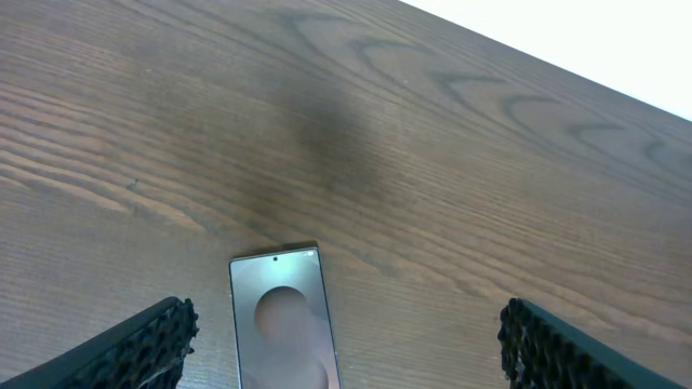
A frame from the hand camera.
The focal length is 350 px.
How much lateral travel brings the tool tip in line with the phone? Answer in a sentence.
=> It comes to 5.1 centimeters to the left.
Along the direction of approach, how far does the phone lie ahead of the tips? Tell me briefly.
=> 13.1 centimeters more.
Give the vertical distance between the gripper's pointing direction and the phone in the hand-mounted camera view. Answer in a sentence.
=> Shift 15.6 centimeters down to line up.
